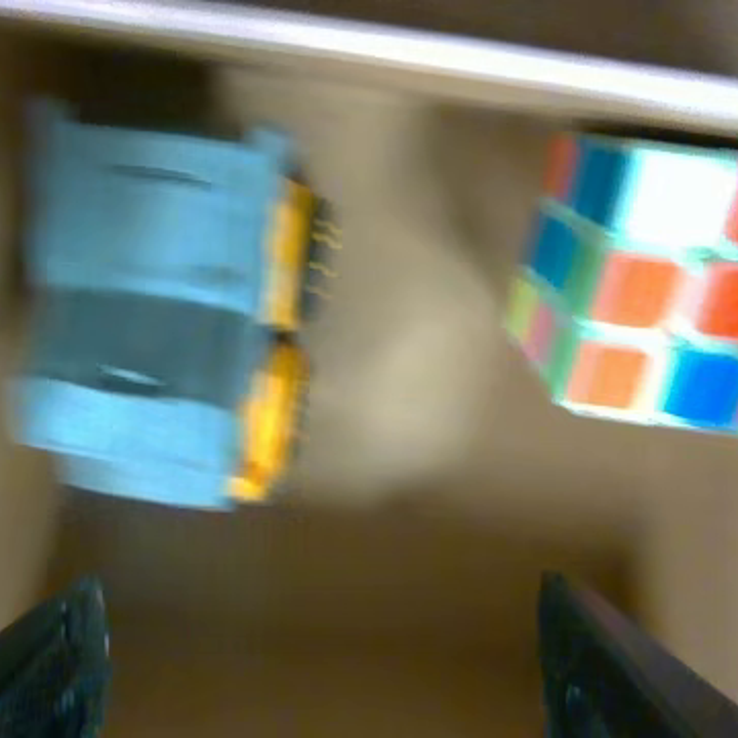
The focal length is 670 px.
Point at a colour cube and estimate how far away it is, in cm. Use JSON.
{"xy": [716, 255], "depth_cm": 13.3}
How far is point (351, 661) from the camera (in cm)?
23.8
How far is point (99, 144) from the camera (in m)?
0.13
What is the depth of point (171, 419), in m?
0.13
